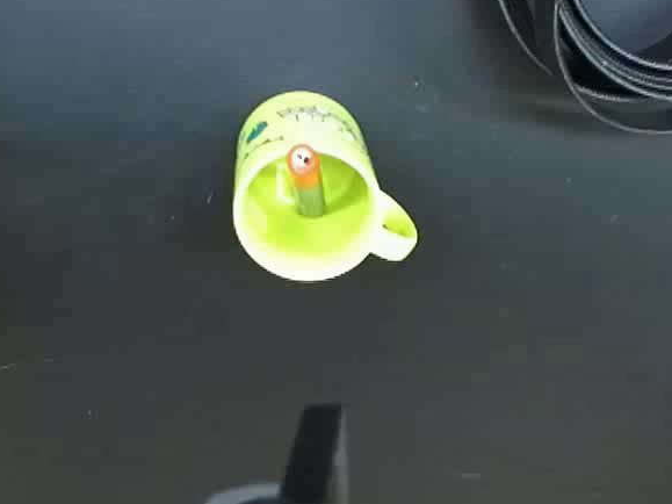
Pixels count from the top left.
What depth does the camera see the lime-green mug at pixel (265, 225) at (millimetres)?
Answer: The depth is 543 mm.
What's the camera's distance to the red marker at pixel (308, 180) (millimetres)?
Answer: It's roughly 479 mm from the lens.
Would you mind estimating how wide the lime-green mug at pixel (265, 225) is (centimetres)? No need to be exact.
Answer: It measures about 9 cm.
